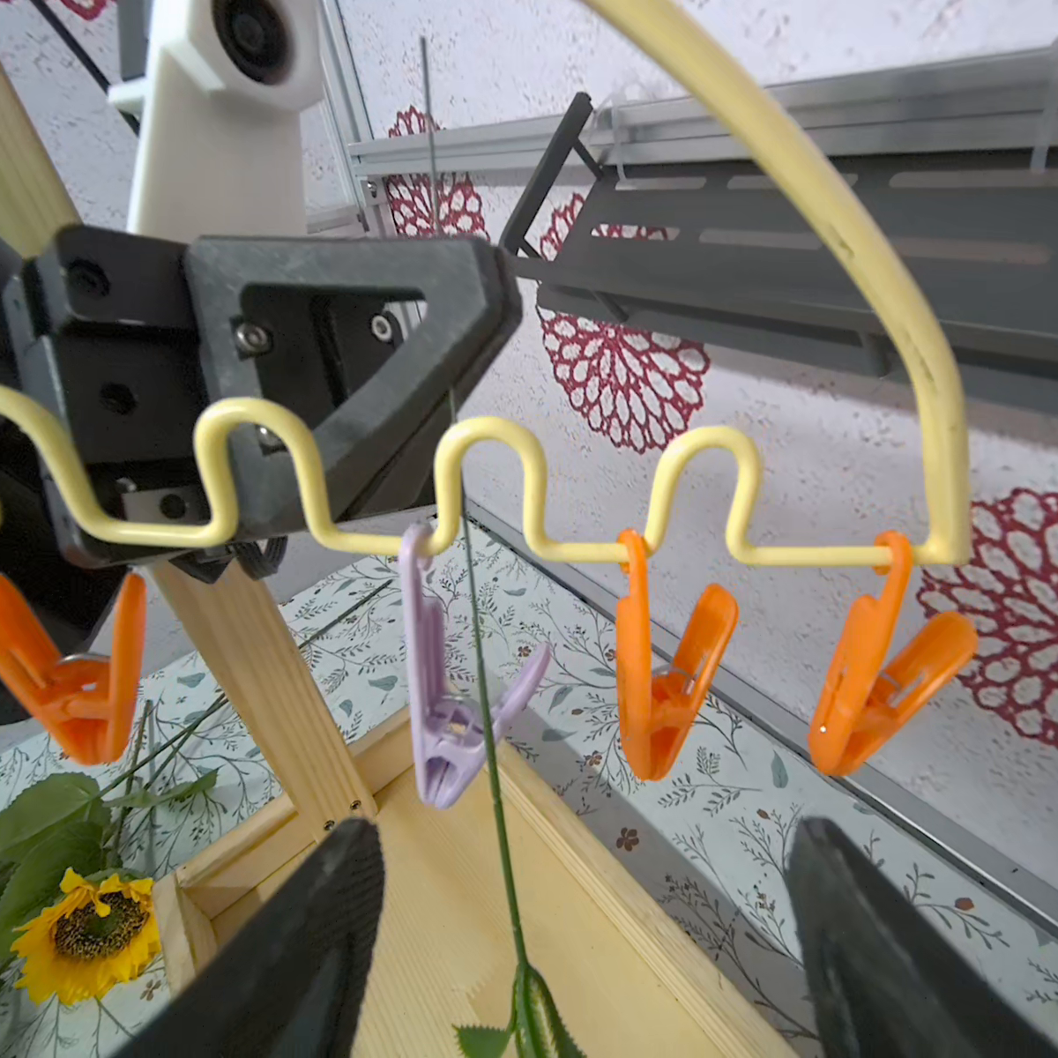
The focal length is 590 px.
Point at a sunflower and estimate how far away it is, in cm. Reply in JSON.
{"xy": [89, 945], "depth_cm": 40.9}
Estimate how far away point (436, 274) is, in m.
0.121
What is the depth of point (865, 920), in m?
0.073
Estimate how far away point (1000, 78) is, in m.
0.230
